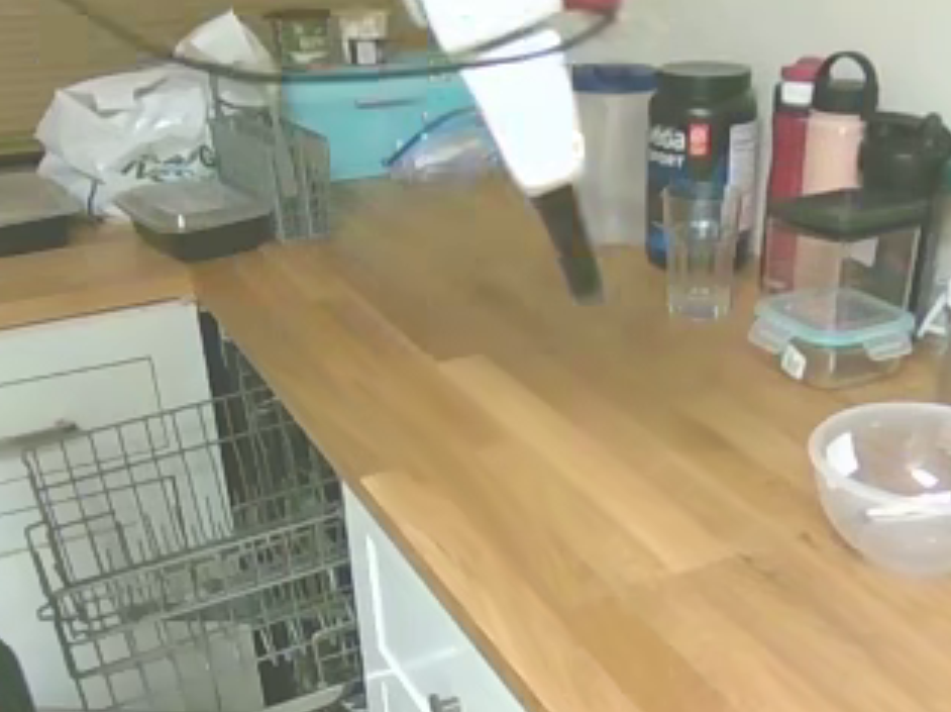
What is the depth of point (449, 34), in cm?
57.6
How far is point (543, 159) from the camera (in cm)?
61.0
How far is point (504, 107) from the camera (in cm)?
59.2
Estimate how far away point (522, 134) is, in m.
0.601
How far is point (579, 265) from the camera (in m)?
0.709
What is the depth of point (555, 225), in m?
0.683
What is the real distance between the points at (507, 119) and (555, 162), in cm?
3.4
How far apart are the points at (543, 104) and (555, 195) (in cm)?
7.8
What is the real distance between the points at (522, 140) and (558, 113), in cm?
2.3
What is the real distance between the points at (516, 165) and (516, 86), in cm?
3.9
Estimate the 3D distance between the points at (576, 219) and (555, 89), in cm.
10.2
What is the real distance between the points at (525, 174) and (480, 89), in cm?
4.9
